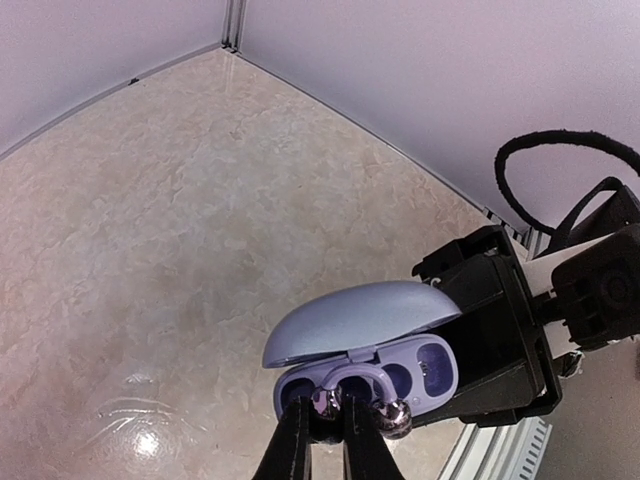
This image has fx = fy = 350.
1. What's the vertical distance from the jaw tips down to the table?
The tips are 0.239 meters up.
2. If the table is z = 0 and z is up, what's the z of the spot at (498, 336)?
It's 0.235 meters up.
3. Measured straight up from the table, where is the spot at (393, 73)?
Its height is 0.081 meters.
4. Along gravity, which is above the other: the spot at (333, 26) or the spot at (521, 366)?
It's the spot at (521, 366).
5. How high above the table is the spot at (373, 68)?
It's 0.071 meters up.
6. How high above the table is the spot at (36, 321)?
Its height is 0.000 meters.
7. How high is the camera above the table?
It's 0.342 meters up.
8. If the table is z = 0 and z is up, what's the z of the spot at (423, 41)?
It's 0.163 meters up.
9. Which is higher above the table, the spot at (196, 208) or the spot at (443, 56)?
It's the spot at (443, 56).
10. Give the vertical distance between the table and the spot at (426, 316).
It's 0.260 meters up.
